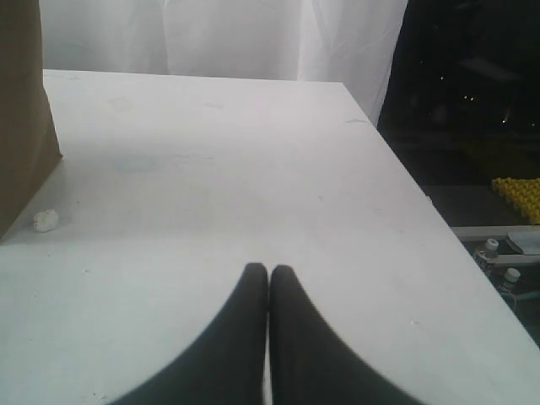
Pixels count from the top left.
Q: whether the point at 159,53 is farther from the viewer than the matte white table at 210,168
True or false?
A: true
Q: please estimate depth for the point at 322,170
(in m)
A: 0.489 m
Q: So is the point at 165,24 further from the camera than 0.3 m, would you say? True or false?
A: true
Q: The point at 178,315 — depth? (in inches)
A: 12.1 in
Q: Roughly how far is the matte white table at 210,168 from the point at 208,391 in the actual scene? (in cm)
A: 42.5 cm
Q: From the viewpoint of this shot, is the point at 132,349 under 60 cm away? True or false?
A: true
